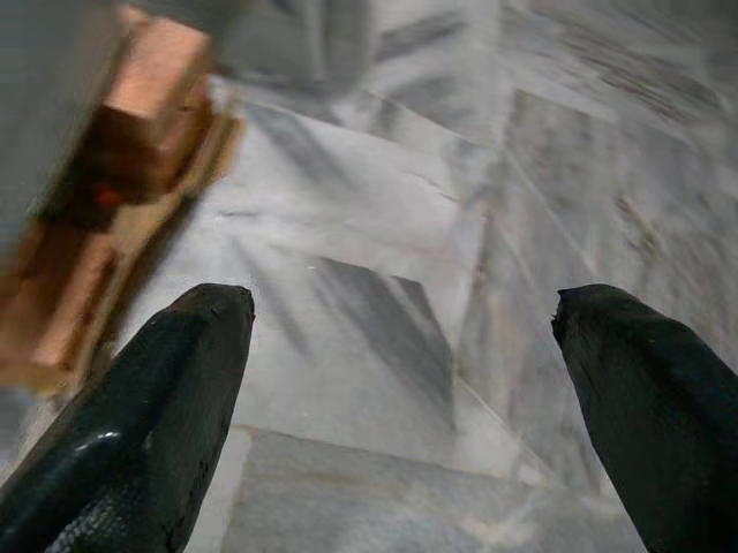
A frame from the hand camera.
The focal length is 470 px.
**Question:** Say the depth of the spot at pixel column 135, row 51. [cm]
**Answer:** 67.2 cm

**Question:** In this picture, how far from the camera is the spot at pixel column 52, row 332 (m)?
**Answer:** 0.603 m

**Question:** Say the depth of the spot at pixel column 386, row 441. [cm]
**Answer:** 73.9 cm

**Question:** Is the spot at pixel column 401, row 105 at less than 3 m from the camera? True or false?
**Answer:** True

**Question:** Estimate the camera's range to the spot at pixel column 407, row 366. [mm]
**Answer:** 800 mm

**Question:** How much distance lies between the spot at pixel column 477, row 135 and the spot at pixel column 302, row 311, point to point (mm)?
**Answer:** 585 mm

